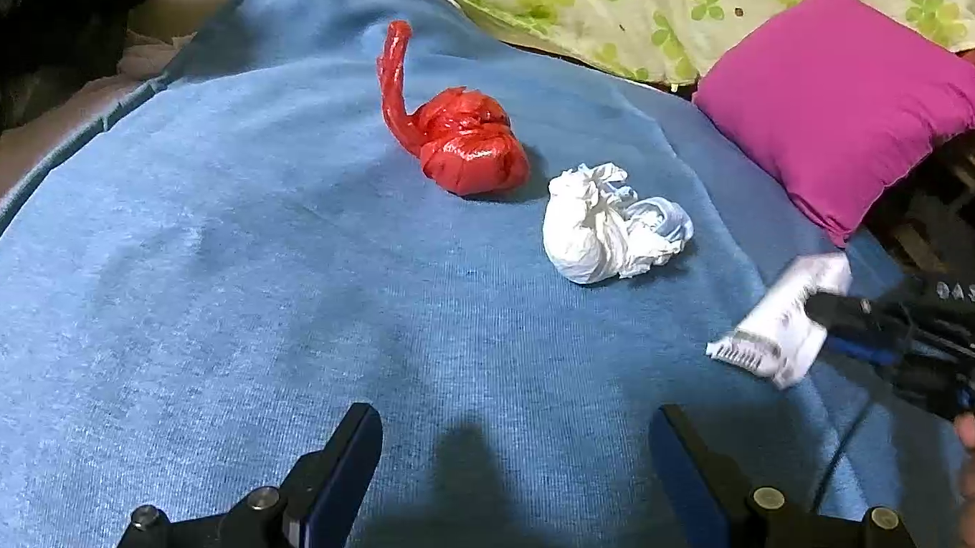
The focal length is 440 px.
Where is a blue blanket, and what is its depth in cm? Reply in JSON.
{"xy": [227, 269], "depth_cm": 17.0}
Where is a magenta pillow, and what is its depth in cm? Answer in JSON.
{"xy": [843, 104], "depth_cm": 38.2}
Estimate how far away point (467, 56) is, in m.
0.467
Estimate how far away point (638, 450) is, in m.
0.166
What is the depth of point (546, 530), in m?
0.135
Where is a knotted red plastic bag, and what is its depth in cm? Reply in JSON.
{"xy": [467, 140], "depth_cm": 23.7}
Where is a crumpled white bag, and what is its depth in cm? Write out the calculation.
Location: (607, 227)
Edge pixels: (605, 163), (625, 278)
Apparent size = sqrt((625 - 605)^2 + (278 - 163)^2) = 117 px
True size: about 6.0 cm
Distance = focal length * true size / apparent size = 440 * 6.0 / 117 = 22.6 cm
